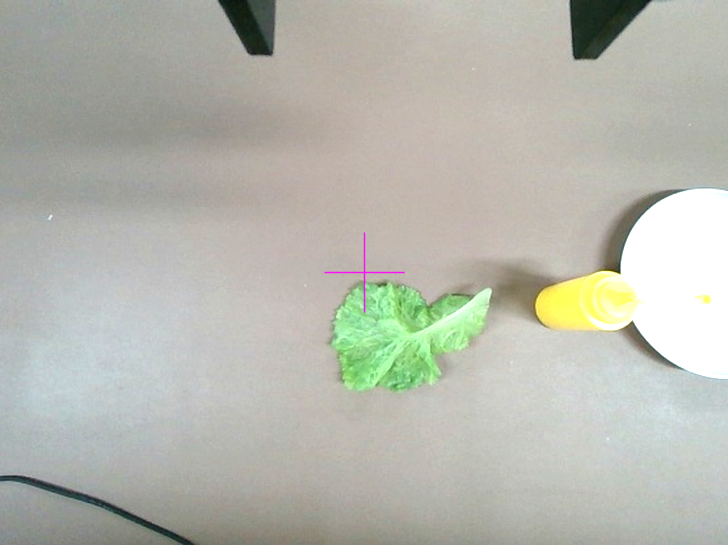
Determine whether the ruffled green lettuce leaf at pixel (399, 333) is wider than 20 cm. no
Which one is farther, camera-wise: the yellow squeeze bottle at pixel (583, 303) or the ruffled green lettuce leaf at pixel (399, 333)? The ruffled green lettuce leaf lies farther out.
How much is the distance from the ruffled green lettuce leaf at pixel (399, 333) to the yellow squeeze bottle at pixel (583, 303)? The distance is about 18.6 cm.
